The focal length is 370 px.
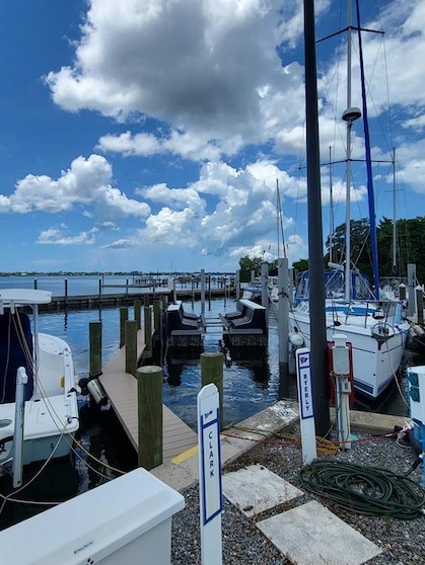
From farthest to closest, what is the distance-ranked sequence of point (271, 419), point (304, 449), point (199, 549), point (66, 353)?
point (66, 353) > point (271, 419) > point (304, 449) > point (199, 549)

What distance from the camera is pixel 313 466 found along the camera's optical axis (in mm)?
3831

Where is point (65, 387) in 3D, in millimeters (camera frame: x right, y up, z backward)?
(-2429, -1728, -6082)

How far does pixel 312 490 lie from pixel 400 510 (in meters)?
0.69

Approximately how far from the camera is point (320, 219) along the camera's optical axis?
14.7 feet

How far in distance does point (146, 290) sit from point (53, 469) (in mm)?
53092

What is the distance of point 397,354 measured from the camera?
9.23 meters

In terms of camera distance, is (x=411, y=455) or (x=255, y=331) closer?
(x=411, y=455)

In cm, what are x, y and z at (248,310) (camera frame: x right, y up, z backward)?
(147, -120, -1617)

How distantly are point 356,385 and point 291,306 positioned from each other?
5.42 m

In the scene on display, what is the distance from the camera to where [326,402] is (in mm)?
4626

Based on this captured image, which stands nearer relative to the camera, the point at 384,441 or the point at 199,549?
the point at 199,549

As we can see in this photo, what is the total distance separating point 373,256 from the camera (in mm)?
9419

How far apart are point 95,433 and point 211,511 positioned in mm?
5842

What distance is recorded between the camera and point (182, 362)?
531 inches

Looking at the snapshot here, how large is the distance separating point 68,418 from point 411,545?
4.24 m

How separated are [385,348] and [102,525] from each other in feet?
24.7

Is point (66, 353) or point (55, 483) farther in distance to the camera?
point (66, 353)

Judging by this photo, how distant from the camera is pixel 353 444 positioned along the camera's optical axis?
4.52 meters

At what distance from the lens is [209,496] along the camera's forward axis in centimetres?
218

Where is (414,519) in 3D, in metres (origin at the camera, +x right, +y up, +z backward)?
(1.58, -1.87, -3.11)

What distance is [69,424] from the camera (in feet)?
17.0

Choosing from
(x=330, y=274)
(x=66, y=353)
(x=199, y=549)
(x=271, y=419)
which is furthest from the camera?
(x=330, y=274)
